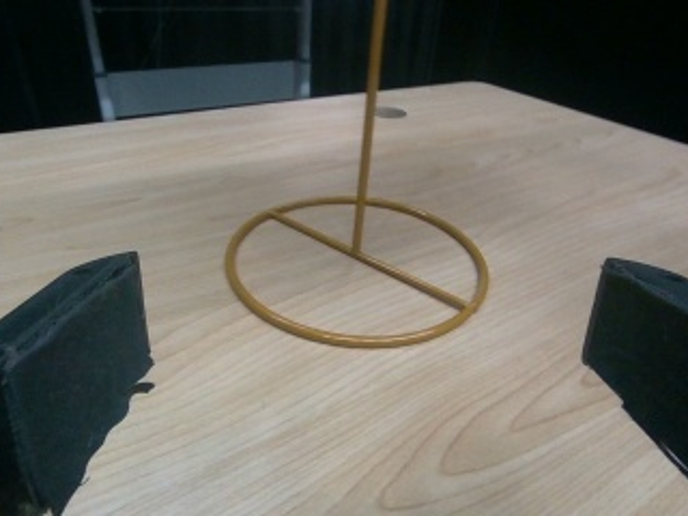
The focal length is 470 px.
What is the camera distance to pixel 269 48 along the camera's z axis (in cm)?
192.1

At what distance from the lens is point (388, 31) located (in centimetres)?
245.8

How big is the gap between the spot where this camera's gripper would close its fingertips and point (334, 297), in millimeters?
148

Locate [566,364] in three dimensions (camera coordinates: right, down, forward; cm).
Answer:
(10.7, 5.2, 23.0)

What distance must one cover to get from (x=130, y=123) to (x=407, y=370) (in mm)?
419

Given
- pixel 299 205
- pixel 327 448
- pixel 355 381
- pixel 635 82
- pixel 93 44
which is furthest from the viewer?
pixel 93 44

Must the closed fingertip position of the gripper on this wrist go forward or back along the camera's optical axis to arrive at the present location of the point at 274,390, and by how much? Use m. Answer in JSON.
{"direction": "forward", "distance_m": 0.090}

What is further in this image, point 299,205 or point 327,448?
point 299,205

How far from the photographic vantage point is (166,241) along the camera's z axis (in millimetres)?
298

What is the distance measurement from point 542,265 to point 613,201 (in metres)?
0.15

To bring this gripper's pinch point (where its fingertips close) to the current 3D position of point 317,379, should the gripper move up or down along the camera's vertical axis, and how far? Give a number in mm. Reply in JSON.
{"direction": "down", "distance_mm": 47}

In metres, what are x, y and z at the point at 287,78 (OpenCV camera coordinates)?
(-0.234, -0.730, 1.886)

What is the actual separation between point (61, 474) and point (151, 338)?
16.9 centimetres

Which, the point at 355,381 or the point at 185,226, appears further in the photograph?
the point at 185,226

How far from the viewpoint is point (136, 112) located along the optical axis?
1645 mm

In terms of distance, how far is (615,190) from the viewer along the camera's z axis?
42.0cm

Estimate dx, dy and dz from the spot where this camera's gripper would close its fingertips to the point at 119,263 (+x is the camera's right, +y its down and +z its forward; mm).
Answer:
(-45, -7, -32)

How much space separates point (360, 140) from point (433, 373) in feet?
1.04

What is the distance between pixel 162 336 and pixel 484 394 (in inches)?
6.08

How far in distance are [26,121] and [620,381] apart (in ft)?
5.76

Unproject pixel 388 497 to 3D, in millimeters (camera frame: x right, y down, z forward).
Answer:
(16, 86, 167)

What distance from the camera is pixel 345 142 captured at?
475mm

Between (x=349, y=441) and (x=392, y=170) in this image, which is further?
(x=392, y=170)

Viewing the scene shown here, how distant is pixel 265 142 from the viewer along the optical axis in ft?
1.51

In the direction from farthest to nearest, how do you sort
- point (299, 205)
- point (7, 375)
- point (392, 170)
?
point (392, 170), point (299, 205), point (7, 375)

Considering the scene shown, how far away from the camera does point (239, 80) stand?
179.0cm

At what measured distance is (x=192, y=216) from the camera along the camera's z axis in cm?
32.7
